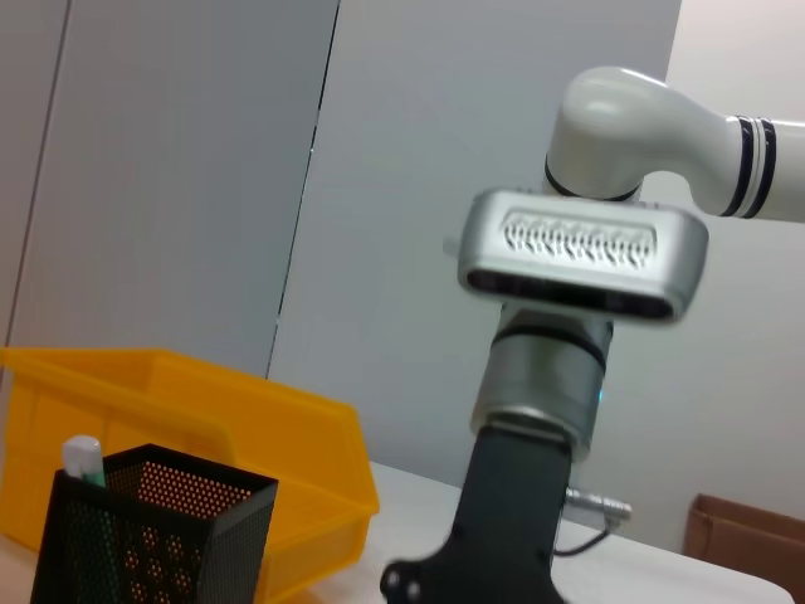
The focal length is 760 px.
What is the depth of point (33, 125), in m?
0.549
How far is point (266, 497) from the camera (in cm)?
35.3
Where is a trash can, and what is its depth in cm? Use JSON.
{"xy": [252, 428], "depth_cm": 55.3}
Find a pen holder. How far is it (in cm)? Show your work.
Pixel: (138, 530)
Edges: (44, 524), (269, 524)
Size in the image = 269 - 44 = 225 px
Actual size ≈ 9.6 cm
Depth = focal length · actual size / size in the image = 760 · 9.6 / 225 = 32.4 cm
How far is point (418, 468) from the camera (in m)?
0.940
